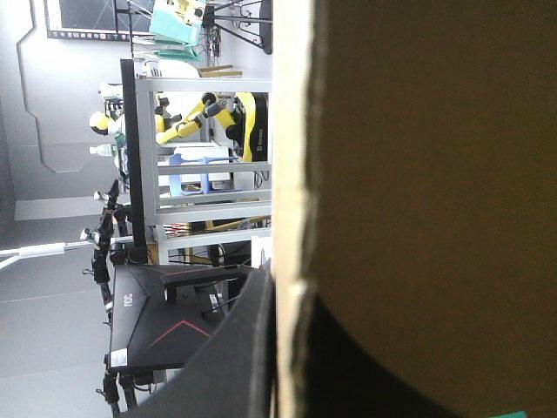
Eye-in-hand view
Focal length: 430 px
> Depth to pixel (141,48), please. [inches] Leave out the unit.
131.9
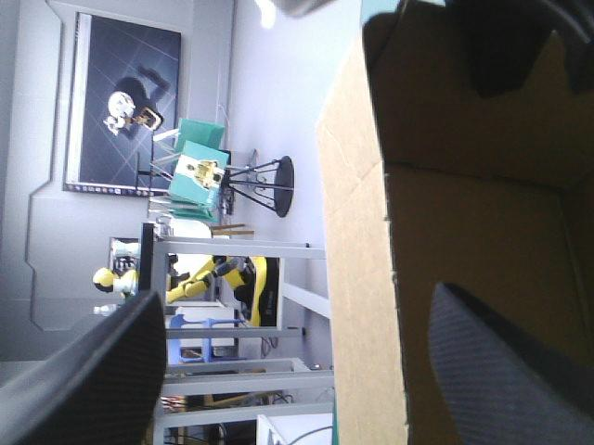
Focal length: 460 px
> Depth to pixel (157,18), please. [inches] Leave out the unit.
230.4
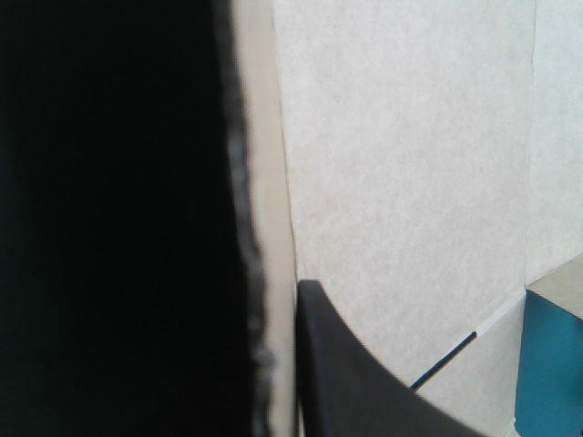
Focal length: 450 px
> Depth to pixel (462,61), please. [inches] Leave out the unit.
7.8
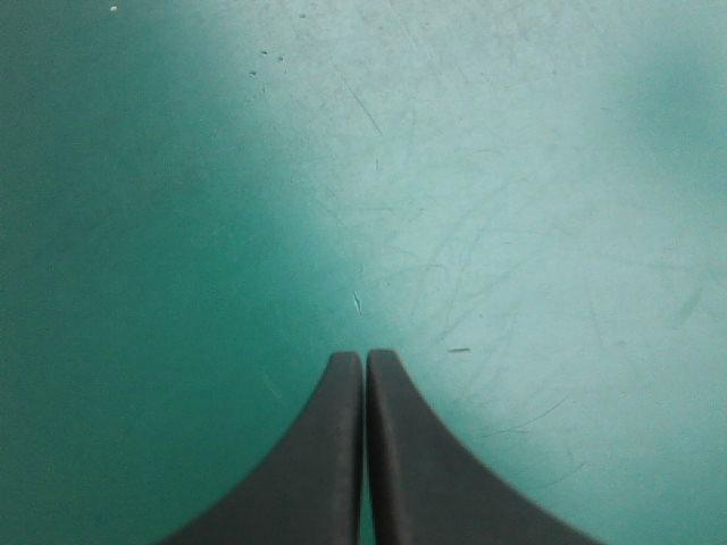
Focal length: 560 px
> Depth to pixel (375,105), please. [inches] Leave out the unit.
11.6
